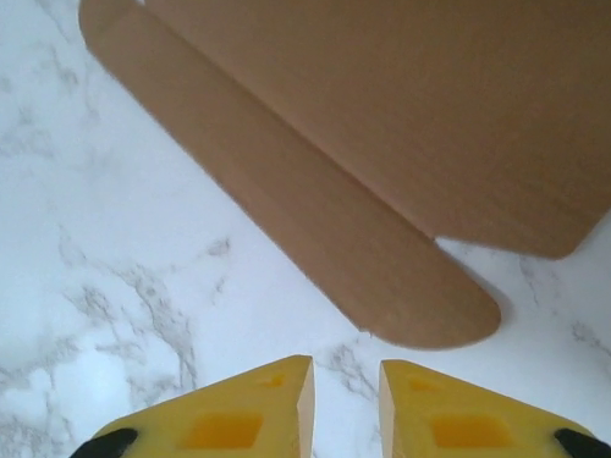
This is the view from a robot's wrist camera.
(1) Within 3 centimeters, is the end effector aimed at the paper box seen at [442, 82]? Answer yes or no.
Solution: No.
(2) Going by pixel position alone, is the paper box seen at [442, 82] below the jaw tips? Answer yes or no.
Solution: No.
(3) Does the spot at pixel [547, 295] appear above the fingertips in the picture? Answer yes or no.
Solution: Yes.
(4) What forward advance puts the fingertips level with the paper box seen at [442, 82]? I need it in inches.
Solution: 6.7
